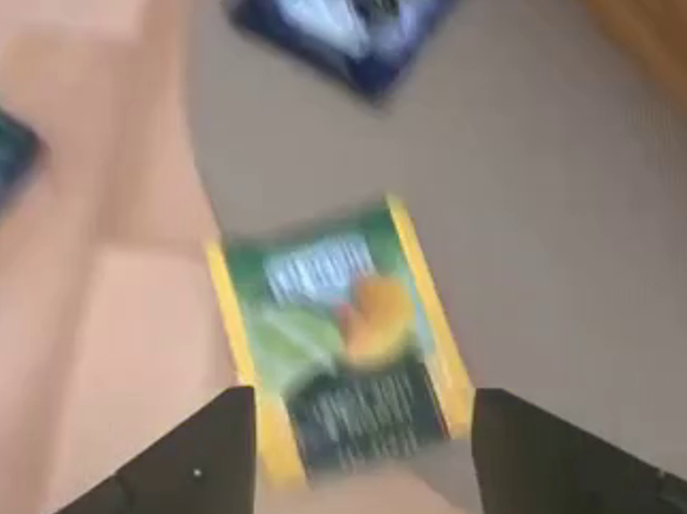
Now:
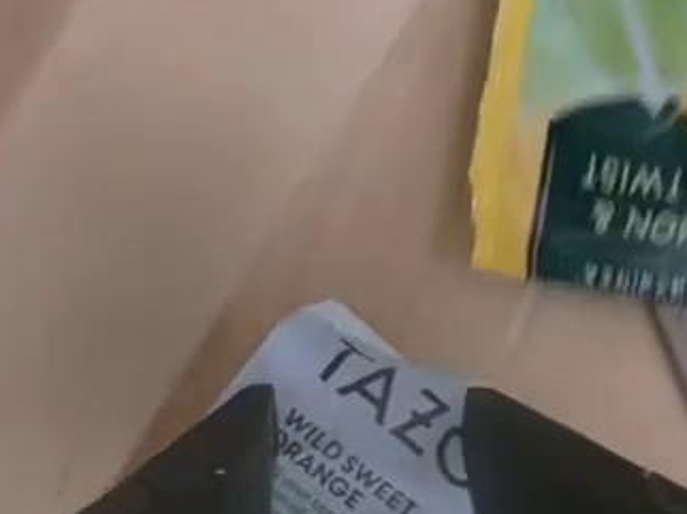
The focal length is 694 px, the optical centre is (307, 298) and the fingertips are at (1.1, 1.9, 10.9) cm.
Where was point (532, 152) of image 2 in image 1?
[279, 413]
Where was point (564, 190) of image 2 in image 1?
[307, 426]
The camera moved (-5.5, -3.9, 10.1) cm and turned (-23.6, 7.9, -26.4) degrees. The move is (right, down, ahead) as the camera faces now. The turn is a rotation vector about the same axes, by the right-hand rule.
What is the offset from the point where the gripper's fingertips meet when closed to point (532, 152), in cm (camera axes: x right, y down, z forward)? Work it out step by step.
Match in image 1: (279, 413)
Lens distortion: small
Corrected for the turn = (279, 413) rotated by (23.6, -7.9, 26.4) degrees = (199, 83)
Disparity in x = 199 - 532 = -333 px
Pixels from centre = 199 - 307 = -108 px
Depth = (focal length * move right - pixels from centre * move ahead) / disparity = (694 * (-5.5) - (-108) * 10.1) / (-333) = (-3817 - (-1090.8)) / (-333) = -2726.2 / (-333) = 8.2 cm
Right of the camera = (x - centre x) * depth / focal length = (532 - 307) * 8.2 / 694 = 2.7 cm
Down from the camera = (y - centre y) * depth / focal length = (152 - 298) * 8.2 / 694 = -1.7 cm
From the fingertips = (right, down, depth) - fingertips = (2.7, -1.7, 8.2) - (1.1, 1.9, 10.9) = (1.6, -3.6, -2.7) cm
Between the fingers? no
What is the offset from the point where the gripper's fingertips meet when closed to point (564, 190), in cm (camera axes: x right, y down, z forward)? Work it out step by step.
Match in image 1: (307, 426)
Lens distortion: small
Corrected for the turn = (307, 426) rotated by (23.6, -7.9, 26.4) degrees = (220, 109)
Disparity in x = 220 - 564 = -344 px
Pixels from centre = 220 - 307 = -87 px
Depth = (focal length * move right - pixels from centre * move ahead) / disparity = (694 * (-5.5) - (-87) * 10.1) / (-344) = (-3817 - (-878.7)) / (-344) = -2938.3 / (-344) = 8.5 cm
Right of the camera = (x - centre x) * depth / focal length = (564 - 307) * 8.5 / 694 = 3.1 cm
Down from the camera = (y - centre y) * depth / focal length = (190 - 298) * 8.5 / 694 = -1.3 cm
From the fingertips = (right, down, depth) - fingertips = (3.1, -1.3, 8.5) - (1.1, 1.9, 10.9) = (2.0, -3.2, -2.4) cm
Between the fingers? no
